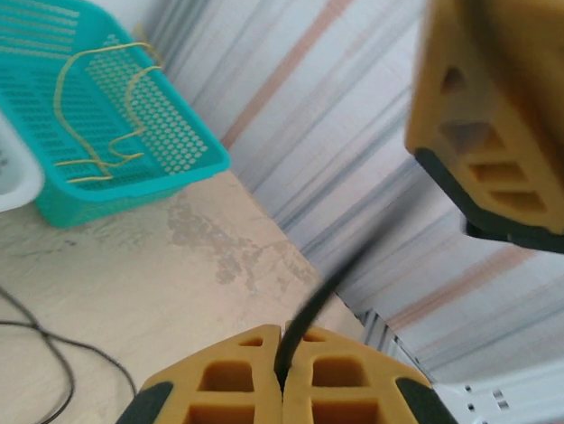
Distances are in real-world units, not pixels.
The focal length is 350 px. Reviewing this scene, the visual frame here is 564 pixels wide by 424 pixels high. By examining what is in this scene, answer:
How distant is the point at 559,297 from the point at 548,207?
2.227 ft

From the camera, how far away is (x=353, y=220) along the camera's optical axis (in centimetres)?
70.4

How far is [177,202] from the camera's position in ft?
1.795

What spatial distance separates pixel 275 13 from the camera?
0.662 metres

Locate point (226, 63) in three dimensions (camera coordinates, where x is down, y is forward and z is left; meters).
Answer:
(-0.310, 0.731, 0.117)

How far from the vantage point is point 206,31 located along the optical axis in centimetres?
73.0

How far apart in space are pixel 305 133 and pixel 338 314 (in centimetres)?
35.1

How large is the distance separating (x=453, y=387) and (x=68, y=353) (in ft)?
1.302

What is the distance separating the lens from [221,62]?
734 mm

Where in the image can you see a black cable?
[309, 311]

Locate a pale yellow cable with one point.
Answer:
[71,132]

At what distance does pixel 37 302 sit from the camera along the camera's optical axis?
333 millimetres

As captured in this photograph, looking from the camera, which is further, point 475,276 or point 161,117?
point 475,276

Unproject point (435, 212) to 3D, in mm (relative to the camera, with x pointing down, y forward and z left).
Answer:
(0, 637, -277)

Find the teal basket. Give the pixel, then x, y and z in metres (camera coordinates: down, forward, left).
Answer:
(173, 166), at (-0.070, 0.546, 0.169)

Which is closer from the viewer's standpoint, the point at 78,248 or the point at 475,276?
the point at 78,248

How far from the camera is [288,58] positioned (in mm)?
675

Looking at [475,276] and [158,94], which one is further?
[475,276]

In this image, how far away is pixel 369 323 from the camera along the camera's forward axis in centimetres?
69.5

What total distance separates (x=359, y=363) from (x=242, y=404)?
2.5cm
